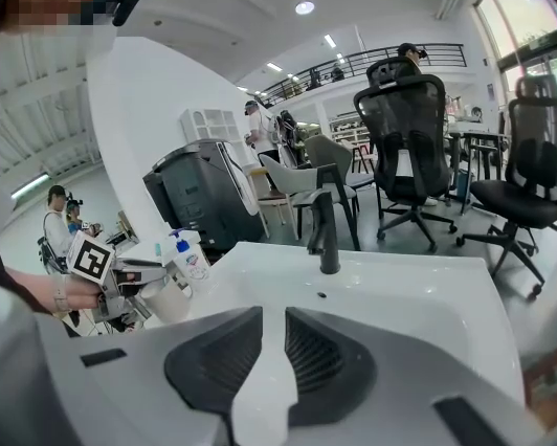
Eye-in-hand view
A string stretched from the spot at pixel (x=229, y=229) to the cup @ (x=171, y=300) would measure 99.9 centimetres.
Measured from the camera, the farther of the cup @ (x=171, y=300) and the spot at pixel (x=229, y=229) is the spot at pixel (x=229, y=229).
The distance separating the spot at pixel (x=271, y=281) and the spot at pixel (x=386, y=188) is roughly 96.5 centimetres.
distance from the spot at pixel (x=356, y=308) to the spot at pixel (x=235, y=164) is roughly 148.5 centimetres
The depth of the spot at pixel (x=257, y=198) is 147.6 centimetres.
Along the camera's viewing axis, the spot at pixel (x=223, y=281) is 41.0 centimetres out.
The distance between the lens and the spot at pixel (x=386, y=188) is 90.2 centimetres.
